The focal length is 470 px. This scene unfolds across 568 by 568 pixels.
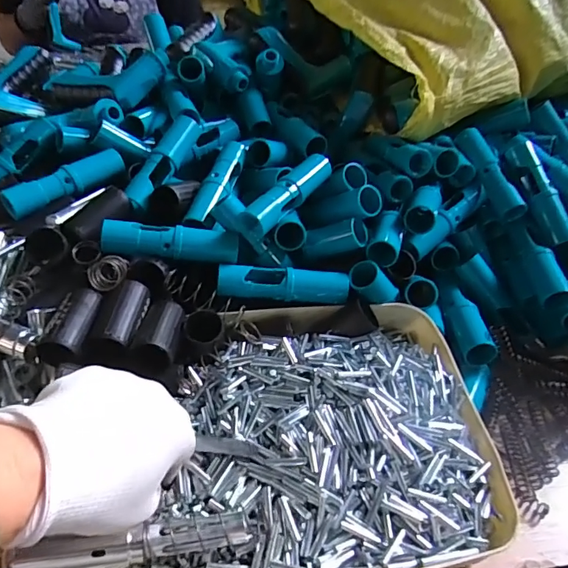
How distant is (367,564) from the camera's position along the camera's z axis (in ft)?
0.943

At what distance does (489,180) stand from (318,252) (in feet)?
0.684

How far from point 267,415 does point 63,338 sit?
164mm

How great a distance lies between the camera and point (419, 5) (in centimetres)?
56.5

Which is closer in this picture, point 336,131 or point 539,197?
point 539,197

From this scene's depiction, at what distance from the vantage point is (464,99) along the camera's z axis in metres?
0.526

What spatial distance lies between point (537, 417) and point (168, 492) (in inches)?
13.08

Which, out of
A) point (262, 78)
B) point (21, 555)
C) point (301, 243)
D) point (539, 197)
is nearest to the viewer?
point (21, 555)

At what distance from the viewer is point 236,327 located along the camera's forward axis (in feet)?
1.335

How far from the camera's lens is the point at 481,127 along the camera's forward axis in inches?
23.17

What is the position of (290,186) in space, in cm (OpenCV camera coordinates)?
(0.6, -9.2, 44.7)

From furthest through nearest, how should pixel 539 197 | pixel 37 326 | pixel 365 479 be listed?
1. pixel 539 197
2. pixel 37 326
3. pixel 365 479

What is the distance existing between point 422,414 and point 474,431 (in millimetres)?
47

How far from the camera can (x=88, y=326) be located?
0.369m

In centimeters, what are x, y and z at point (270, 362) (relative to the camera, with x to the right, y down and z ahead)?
(-1.1, 6.4, 38.7)

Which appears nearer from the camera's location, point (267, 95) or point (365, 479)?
point (365, 479)

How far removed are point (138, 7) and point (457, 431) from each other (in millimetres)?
1424

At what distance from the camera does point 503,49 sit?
1.779 feet

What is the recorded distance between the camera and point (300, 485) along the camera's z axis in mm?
310

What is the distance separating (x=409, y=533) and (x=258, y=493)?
0.332ft

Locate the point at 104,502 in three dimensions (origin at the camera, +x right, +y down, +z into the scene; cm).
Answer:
(-8.7, 10.6, 22.8)

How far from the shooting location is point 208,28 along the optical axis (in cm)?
63.0

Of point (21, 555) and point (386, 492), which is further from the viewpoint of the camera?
point (386, 492)
